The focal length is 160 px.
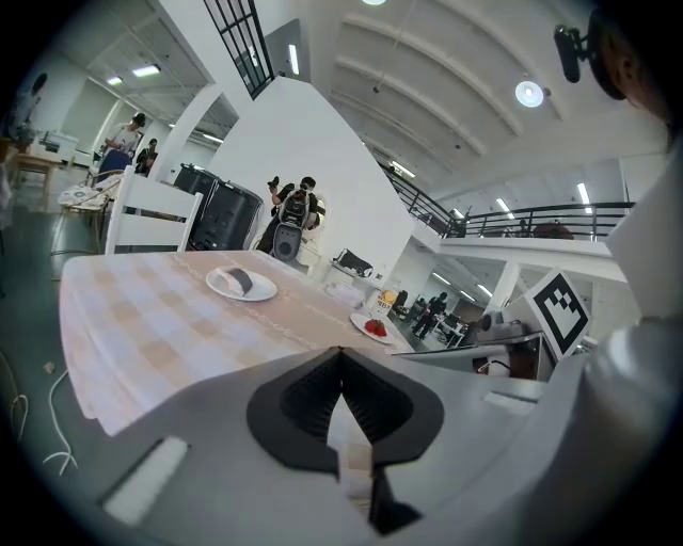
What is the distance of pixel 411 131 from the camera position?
14.042 feet

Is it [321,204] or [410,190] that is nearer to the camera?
[321,204]

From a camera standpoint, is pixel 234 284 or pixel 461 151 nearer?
pixel 234 284

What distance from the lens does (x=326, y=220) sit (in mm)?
2498

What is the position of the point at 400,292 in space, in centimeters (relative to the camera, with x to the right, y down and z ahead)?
(213.4, 79.5, 554.1)

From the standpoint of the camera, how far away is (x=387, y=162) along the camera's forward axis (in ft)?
18.884

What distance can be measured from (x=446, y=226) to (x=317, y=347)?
5.546m

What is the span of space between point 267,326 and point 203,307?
0.102 meters

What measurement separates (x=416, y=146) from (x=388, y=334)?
6.945 meters

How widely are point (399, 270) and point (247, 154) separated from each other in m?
5.308

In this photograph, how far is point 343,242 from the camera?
2.580m

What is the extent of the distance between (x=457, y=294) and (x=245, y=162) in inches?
311.78

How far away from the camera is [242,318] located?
0.729ft

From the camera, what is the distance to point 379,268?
2411 millimetres

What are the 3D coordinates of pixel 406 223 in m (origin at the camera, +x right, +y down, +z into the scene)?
(1.177, -0.860, 2.744)

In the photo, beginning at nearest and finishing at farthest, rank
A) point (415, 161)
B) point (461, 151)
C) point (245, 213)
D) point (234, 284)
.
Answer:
point (234, 284)
point (245, 213)
point (461, 151)
point (415, 161)

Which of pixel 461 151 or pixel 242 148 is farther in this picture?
pixel 461 151

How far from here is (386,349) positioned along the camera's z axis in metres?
0.389

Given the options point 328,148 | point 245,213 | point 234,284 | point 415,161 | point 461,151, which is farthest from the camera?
point 415,161

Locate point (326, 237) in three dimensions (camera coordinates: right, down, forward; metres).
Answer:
(-0.241, -0.533, 2.523)

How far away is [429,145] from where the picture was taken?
14.442 feet

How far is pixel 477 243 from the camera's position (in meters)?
3.105

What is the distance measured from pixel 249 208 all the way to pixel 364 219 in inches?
69.14
